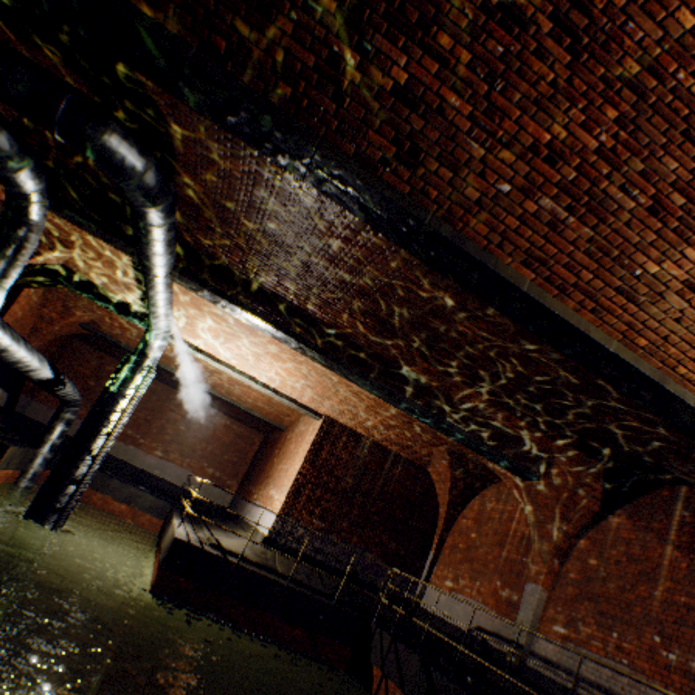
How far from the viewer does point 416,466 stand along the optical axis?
1505 cm

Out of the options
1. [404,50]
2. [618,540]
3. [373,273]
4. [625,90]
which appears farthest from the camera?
[618,540]

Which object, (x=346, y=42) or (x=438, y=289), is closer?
(x=346, y=42)

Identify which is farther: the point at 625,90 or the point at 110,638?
the point at 110,638

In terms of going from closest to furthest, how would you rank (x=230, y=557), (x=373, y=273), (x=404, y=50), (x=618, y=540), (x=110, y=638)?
(x=404, y=50), (x=373, y=273), (x=618, y=540), (x=230, y=557), (x=110, y=638)

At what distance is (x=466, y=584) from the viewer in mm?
12595

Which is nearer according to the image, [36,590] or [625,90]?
[625,90]

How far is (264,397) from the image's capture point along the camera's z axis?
57.6 feet

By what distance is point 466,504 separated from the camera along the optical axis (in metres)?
14.5

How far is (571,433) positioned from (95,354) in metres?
20.1

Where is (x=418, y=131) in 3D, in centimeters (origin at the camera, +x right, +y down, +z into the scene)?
(61, -182, 442)

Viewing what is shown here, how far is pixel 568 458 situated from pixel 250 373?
27.8 feet

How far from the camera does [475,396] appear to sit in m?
9.17

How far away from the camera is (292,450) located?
628 inches

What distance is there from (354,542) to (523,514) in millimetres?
4799

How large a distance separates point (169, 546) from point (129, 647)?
2058 mm

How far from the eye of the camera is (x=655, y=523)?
8.87 metres

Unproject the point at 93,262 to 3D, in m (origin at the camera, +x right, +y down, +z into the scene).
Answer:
(-6.03, -1.94, 12.13)

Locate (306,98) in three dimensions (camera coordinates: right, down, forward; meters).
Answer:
(-0.35, -2.13, 4.55)

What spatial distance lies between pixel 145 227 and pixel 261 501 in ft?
36.8

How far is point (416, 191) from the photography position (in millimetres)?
4879

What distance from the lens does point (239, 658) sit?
1021cm

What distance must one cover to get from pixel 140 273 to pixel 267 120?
793 centimetres
